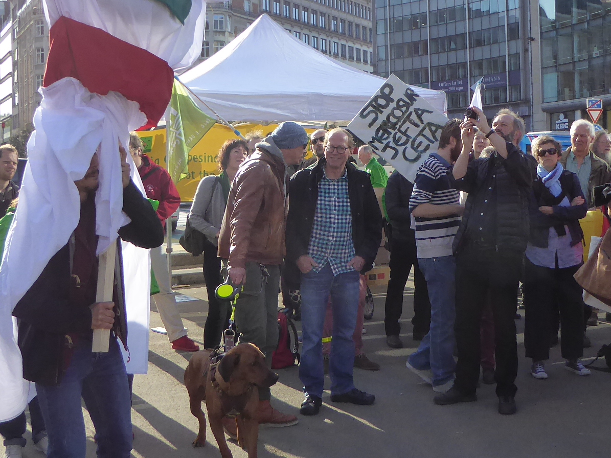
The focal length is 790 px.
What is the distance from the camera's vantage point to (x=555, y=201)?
6.28m

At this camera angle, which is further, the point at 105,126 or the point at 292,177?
the point at 292,177

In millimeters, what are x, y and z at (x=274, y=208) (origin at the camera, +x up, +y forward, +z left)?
(148, 5479, 209)

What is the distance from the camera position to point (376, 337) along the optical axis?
27.0 ft

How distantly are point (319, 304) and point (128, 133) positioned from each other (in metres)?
2.77

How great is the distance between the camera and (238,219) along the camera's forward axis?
5370 mm

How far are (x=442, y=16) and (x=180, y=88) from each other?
60.1 m

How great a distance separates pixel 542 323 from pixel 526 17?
57.2 m

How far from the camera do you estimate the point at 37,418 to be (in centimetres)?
500

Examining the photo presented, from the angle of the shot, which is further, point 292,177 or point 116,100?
point 292,177

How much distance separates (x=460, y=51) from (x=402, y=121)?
60609 millimetres

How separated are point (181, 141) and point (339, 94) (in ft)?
8.12

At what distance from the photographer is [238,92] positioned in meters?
10.8

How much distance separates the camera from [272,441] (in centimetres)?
521

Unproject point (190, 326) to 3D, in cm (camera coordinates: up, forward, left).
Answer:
(-102, 865, 120)

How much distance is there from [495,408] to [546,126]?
2106 inches

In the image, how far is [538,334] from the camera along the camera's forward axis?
21.2 ft

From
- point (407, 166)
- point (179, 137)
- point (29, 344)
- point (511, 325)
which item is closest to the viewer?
point (29, 344)

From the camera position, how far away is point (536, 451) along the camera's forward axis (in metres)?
4.83

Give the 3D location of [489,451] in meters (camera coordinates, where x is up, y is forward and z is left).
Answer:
(-1.33, 4.85, -1.11)

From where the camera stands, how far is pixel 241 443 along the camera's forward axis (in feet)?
14.6

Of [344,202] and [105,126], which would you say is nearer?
[105,126]

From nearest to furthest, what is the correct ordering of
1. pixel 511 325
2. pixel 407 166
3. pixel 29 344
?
pixel 29 344, pixel 511 325, pixel 407 166
